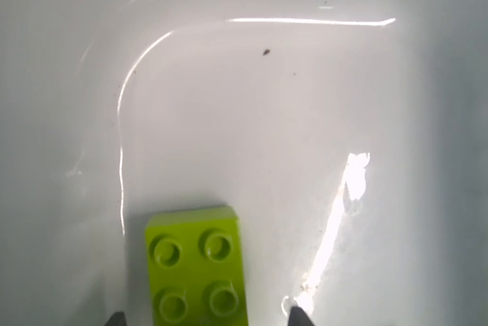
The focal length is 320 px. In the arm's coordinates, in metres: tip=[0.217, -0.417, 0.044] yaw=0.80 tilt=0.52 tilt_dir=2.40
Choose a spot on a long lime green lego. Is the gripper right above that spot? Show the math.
Long lime green lego: at (200, 286)
Going straight down, the gripper lands at: (203, 308)
Error right in the picture ≈ -0.001 m
Error up in the picture ≈ 0.007 m
Picture right, in the arm's axes = (cos(yaw), sin(yaw)) = (cos(0.80), sin(0.80)) = (0.697, 0.717)
Picture up, in the arm's axes = (-sin(yaw), cos(yaw)) = (-0.717, 0.697)
Move = error right * picture right + error up * picture up = -0.001 * (0.697, 0.717) + 0.007 * (-0.717, 0.697) = (-0.006, 0.004) m
Target = tip + move = (0.217, -0.417) + (-0.006, 0.004) = (0.211, -0.413) m
Length of the move = sqrt((-0.006)^2 + 0.004^2) = 0.007 m
Lined up (within 0.02 m)? 0.007 < 0.02, so yes
